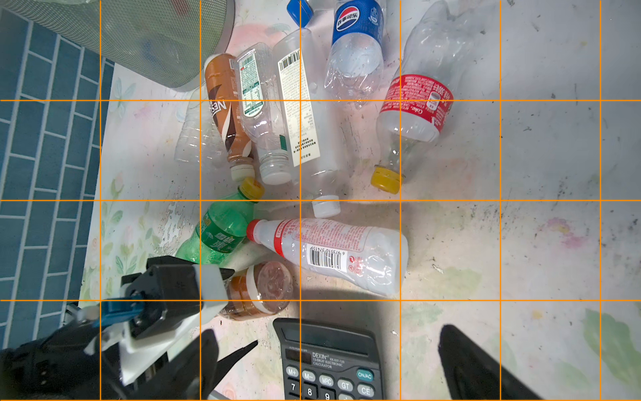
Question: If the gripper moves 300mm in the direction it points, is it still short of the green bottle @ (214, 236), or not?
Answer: No.

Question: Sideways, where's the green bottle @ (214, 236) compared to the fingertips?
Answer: 141mm to the left to line up with the green bottle @ (214, 236).

